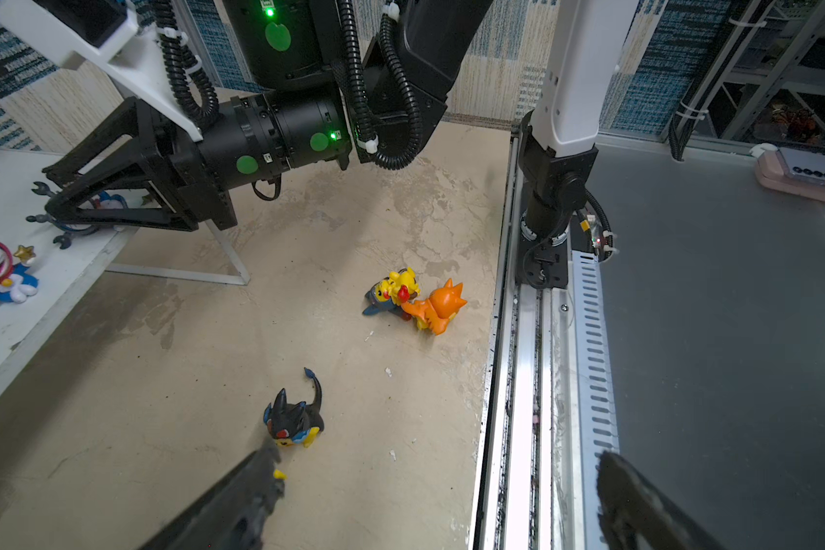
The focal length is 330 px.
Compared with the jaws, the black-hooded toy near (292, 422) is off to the left.
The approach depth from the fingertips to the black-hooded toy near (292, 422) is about 5.7 in.
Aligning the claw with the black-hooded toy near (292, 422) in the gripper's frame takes 4.8 in to the left and 5.6 in down.
